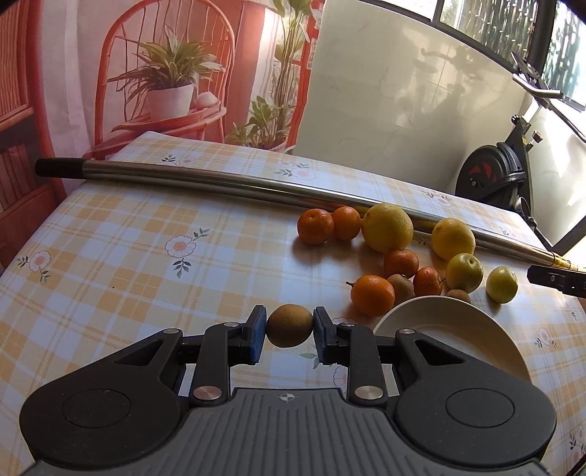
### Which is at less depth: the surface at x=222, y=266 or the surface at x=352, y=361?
The surface at x=352, y=361.

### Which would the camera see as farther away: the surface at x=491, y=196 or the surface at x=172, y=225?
The surface at x=491, y=196.

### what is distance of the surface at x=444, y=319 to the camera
Approx. 0.226 m.

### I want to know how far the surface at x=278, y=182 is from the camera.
Approx. 0.324 m.

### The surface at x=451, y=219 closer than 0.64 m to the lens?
Yep.

